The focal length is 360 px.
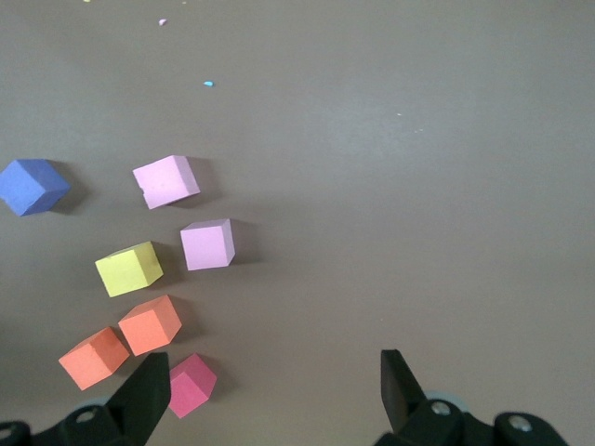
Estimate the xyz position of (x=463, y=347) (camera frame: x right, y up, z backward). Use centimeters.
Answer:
(27.4, -20.7, -59.8)

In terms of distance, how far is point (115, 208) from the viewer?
57.1cm

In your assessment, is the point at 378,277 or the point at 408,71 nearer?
the point at 408,71

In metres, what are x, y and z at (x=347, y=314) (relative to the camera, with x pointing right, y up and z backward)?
(0.078, -0.148, -0.591)

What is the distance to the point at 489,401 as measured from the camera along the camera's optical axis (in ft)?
2.014

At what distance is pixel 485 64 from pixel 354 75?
192 mm

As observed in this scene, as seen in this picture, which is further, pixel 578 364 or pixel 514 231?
pixel 578 364

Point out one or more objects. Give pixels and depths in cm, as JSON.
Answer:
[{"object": "red block", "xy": [192, 385], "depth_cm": 55.6}]

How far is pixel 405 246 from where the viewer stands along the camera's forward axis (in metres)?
0.570

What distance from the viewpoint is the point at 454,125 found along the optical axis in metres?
0.537

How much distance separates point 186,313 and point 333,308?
24.5cm

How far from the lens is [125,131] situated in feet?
1.801

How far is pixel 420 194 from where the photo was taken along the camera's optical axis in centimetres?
55.6

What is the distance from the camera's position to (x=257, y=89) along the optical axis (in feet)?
1.752

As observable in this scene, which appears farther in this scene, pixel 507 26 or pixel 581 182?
pixel 581 182

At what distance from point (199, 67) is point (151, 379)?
503mm

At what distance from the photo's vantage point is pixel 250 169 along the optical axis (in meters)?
0.555

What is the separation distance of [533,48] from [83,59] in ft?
2.171
